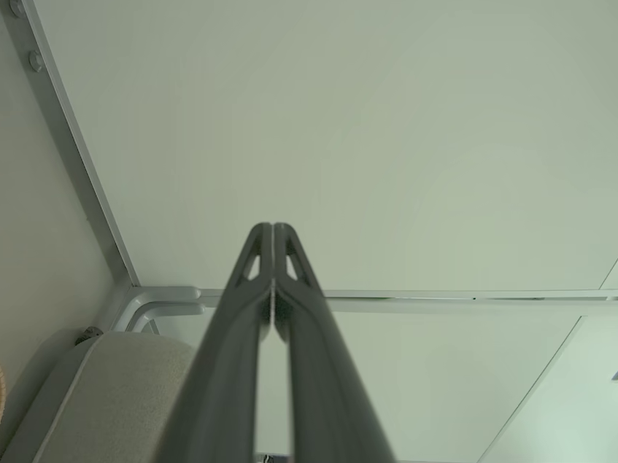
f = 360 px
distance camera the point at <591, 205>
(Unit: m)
Roughly 0.760m.
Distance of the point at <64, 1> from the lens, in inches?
It's 21.9in away.
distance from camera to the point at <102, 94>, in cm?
That's 63.3cm.
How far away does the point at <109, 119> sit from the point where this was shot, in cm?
Somewhere near 65.6cm.
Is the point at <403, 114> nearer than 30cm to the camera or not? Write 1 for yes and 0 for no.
0
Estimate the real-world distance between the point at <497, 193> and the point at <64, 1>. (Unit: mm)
It's about 876mm.
